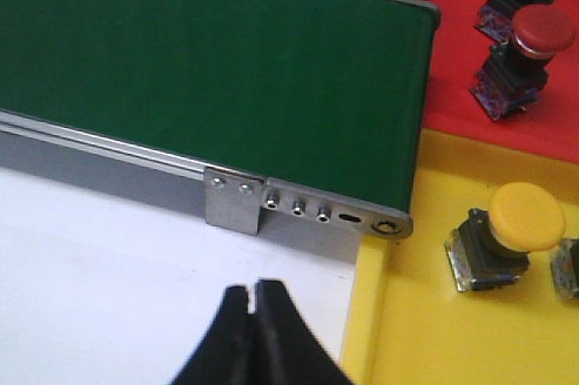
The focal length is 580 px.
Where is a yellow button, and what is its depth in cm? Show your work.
Position in the image: (527, 220)
Edge pixels: (490, 217), (564, 217)
Size in the image = 564 - 490 = 74 px
Actual size ≈ 3.6 cm
Depth = focal length · actual size / size in the image = 580 · 3.6 / 74 = 28.2 cm
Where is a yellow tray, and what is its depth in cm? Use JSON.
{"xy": [511, 375], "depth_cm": 32.2}
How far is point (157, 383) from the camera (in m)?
0.32
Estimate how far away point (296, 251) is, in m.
0.35
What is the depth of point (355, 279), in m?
0.32
